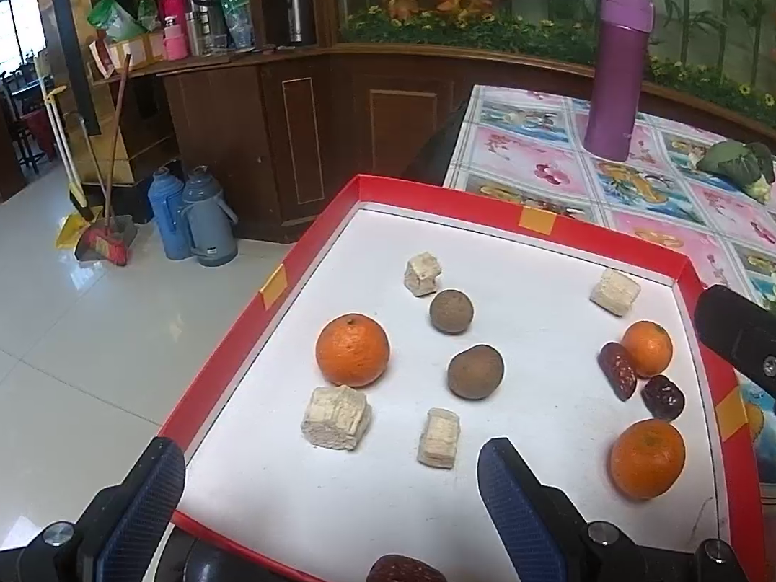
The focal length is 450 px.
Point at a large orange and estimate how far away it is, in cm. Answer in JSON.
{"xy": [354, 343], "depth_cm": 19.3}
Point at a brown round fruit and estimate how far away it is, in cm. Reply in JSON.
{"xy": [478, 369], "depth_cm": 18.9}
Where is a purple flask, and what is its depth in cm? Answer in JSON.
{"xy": [626, 11], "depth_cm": 32.3}
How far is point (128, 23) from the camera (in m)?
1.364
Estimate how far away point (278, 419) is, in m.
0.198
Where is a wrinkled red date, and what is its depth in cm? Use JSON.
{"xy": [614, 359], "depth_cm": 19.9}
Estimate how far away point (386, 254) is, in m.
0.289
